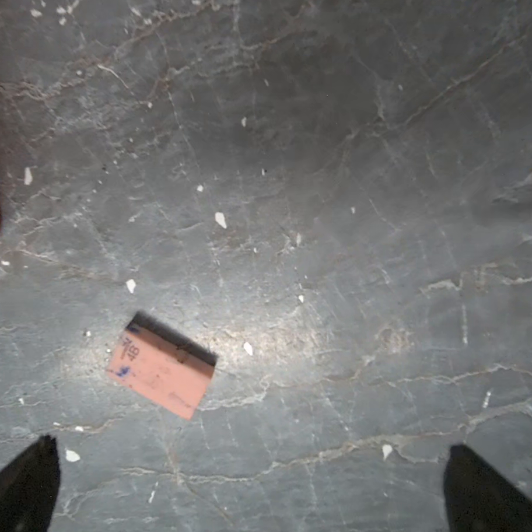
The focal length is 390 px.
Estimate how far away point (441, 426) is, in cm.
18.4
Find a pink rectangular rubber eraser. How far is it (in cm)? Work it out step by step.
Pixel: (161, 370)
Edge pixels: (119, 340), (207, 389)
Size in pixels = sqrt((207 - 119)^2 + (389 - 340)^2) = 101 px
Actual size: about 4.5 cm
Distance from the camera = focal length * actual size / size in pixels = 390 * 4.5 / 101 = 17.4 cm
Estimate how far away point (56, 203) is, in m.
0.172
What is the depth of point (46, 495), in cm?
8.9
